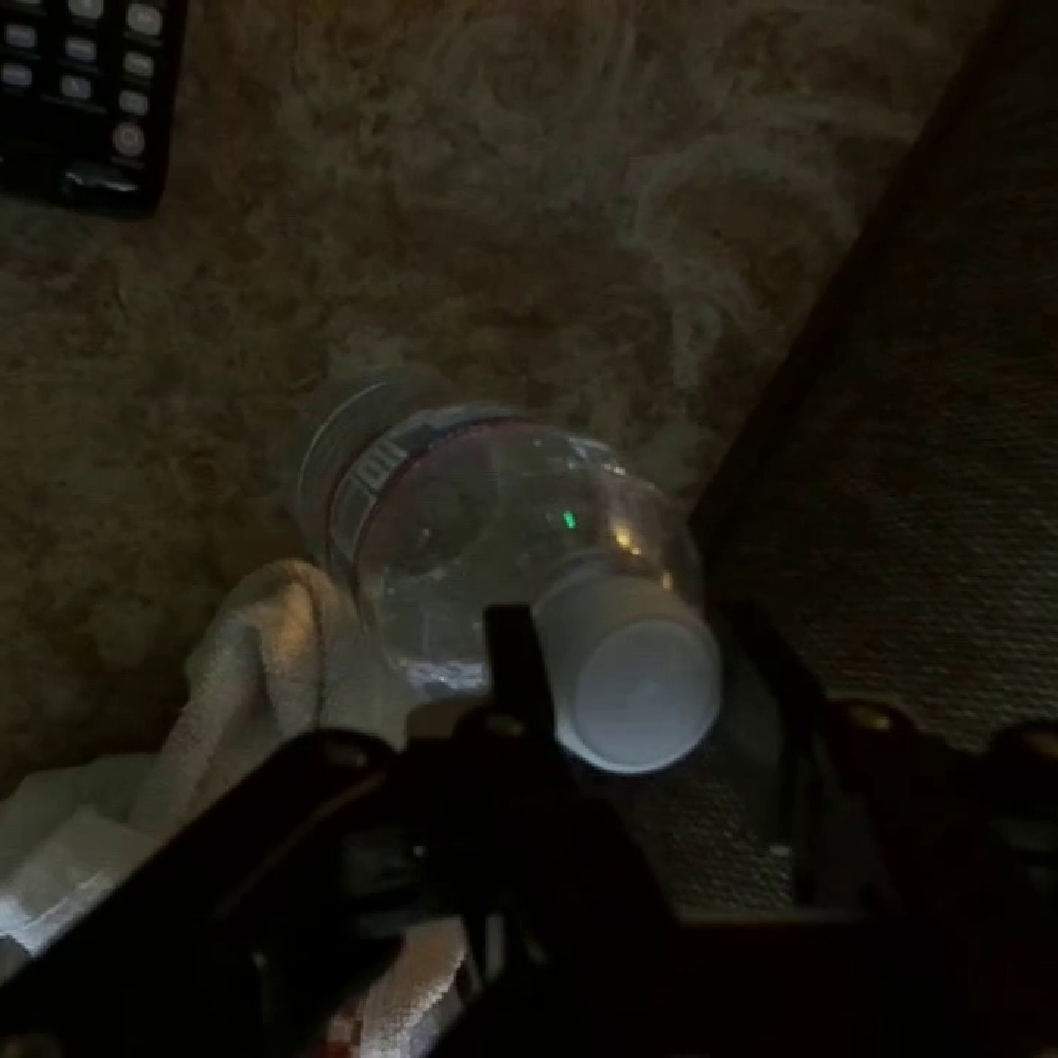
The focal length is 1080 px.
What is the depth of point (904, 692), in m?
0.292
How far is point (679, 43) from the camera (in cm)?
33.7
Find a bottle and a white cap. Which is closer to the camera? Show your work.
Bottle: at (469, 509), depth ≈ 19.5 cm
White cap: at (634, 656), depth ≈ 15.7 cm
Comparison: 15.7 < 19.5
Closer to the camera: white cap
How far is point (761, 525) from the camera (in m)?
0.347
